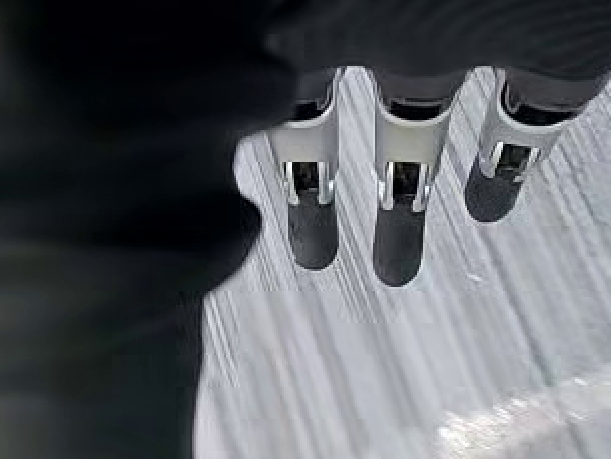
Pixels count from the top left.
Query: How far would I have to move to get from the point at column 301, row 185 to the point at column 451, row 349 in a straight line?
A) 51 centimeters
B) 27 centimeters
Result: A)
Query: What is the distance between the camera and the point at column 301, row 185?
A) 14 centimeters
B) 24 centimeters
Result: A)
Query: Give an estimate of the distance between the point at column 41, row 173 and the point at column 269, row 419.
A) 221 centimeters
B) 42 centimeters
C) 127 centimeters
D) 73 centimeters
Result: D)
Query: Which sits further from the lens, the point at column 451, row 349 or the point at column 41, row 173?
A) the point at column 41, row 173
B) the point at column 451, row 349
Result: B)
Query: How far away does the point at column 259, row 259 sit from the point where this was shot?
A) 43 centimeters
B) 24 centimeters
C) 79 centimeters
D) 143 centimeters
Result: C)
Query: How far into the scene is the point at column 503, row 297, counting from the camera?
A) 101 centimeters
B) 58 centimeters
Result: B)
Query: Which object has the greater depth, the point at column 269, row 419 or the point at column 421, row 287?
A) the point at column 421, row 287
B) the point at column 269, row 419
Result: B)
Query: The point at column 503, row 297 and the point at column 259, row 259: distance?
A) 33 centimeters
B) 54 centimeters
C) 90 centimeters
D) 148 centimeters
Result: A)
